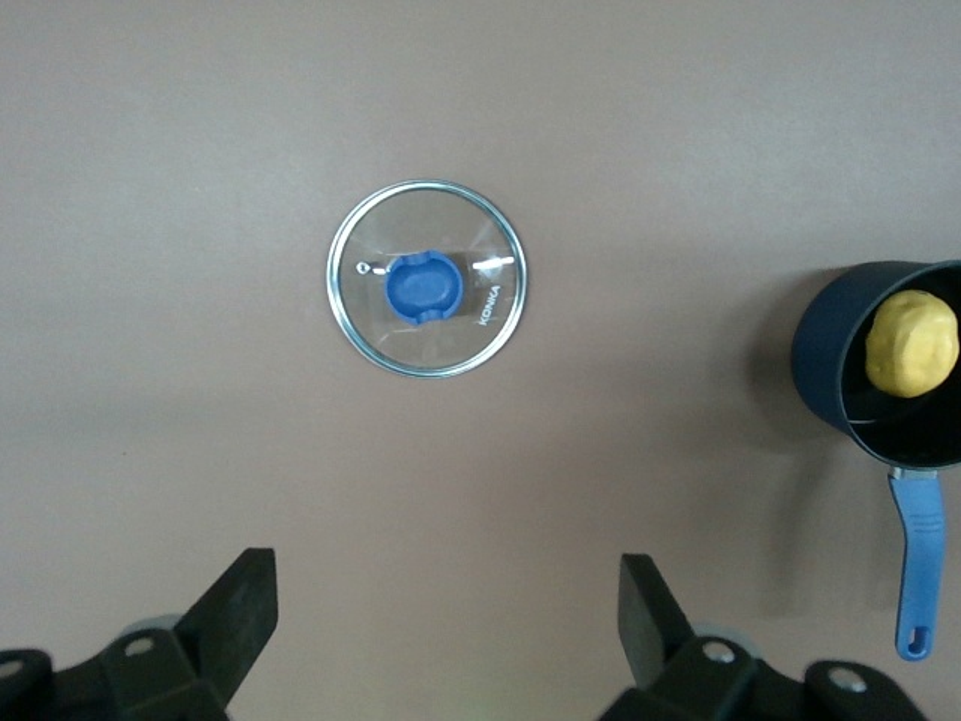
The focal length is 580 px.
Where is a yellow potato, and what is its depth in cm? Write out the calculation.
Pixel: (912, 338)
Edge pixels: (912, 290), (912, 397)
Apparent size = 397 − 290 = 107 px
Real size ≈ 9.2 cm
Distance from the camera = focal length × real size / apparent size = 580 × 9.2 / 107 = 49.9 cm
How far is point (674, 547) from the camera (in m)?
0.585
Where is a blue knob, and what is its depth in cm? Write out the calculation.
Pixel: (425, 281)
Edge pixels: (387, 295), (462, 279)
Apparent size = √((462 − 387)² + (295 − 279)²) = 77 px
Real size ≈ 6.1 cm
Distance from the camera = focal length × real size / apparent size = 580 × 6.1 / 77 = 45.9 cm
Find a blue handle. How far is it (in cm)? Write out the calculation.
Pixel: (916, 488)
Edge pixels: (916, 471), (923, 659)
Apparent size = √((923 − 916)² + (659 − 471)²) = 188 px
Real size ≈ 15.7 cm
Distance from the camera = focal length × real size / apparent size = 580 × 15.7 / 188 = 48.4 cm
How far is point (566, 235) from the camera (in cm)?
50.9
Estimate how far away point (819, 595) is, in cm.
60.2
